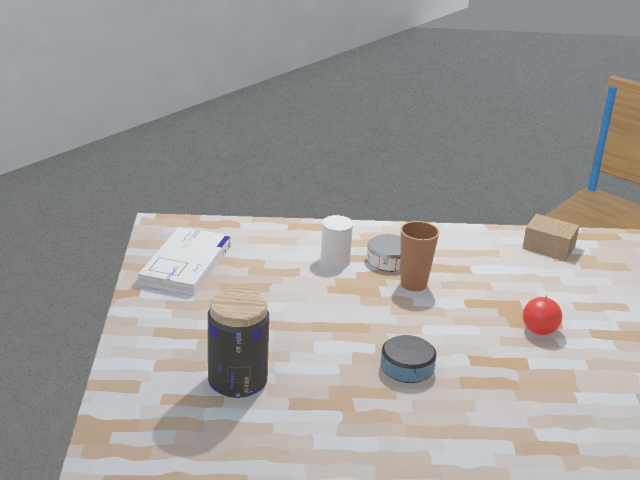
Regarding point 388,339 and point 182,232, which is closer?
point 388,339

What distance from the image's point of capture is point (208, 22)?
475.8cm

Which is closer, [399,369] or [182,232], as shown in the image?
[399,369]

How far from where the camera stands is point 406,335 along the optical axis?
153.8cm

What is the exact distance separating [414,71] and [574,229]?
375.3 cm

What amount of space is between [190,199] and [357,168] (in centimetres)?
79.0

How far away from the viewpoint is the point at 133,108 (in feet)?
15.003

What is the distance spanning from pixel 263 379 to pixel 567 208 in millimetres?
1890

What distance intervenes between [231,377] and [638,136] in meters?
2.052

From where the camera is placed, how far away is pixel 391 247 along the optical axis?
1777 mm

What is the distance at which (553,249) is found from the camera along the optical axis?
6.023 feet

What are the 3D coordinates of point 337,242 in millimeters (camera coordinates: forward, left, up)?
(1740, -31, -4)

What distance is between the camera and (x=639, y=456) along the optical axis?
137.1cm

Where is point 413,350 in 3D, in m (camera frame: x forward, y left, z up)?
(1.504, -0.144, -0.170)

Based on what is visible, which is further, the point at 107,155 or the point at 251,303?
the point at 107,155

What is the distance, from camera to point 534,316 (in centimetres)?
158.9

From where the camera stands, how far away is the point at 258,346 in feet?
4.595
